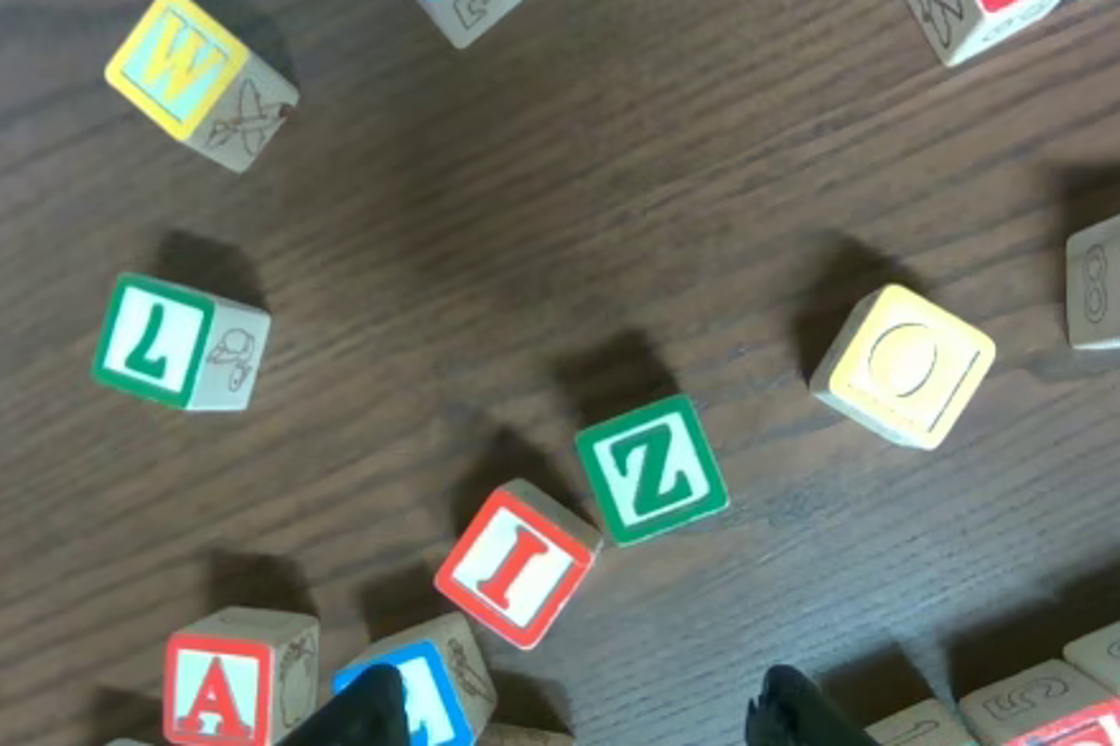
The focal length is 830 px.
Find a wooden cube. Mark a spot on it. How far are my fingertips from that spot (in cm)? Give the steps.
Where the fingertips would meet: pixel (562, 714), depth ≈ 9.5 cm
Wooden cube: pixel (907, 365), depth ≈ 19.3 cm
Ahead = object depth − fingertip depth = 19.3 − 9.5 = 9.8 cm
Right of the fingertips ≈ 7.9 cm
Down from the fingertips ≈ -4.7 cm
Straight-line distance = √(ahead² + right² + down²) = √(9.8² + 7.9² + (-4.7)²) = 13.4 cm
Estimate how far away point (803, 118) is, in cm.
22.3
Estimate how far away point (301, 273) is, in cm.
24.0
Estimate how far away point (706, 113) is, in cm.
22.6
